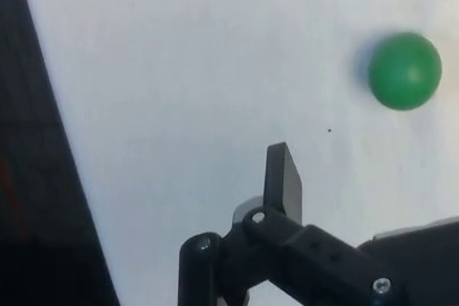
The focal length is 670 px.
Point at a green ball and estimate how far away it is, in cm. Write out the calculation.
Position in the image: (406, 63)
Edge pixels: (392, 108), (417, 34)
Apparent span = sqrt((417 - 392)^2 + (108 - 34)^2) = 78 px
Actual span ≈ 4.3 cm
Distance = focal length * actual span / apparent span = 670 * 4.3 / 78 = 36.9 cm
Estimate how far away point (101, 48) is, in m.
0.425
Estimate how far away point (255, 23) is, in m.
0.407
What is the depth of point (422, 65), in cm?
37.8
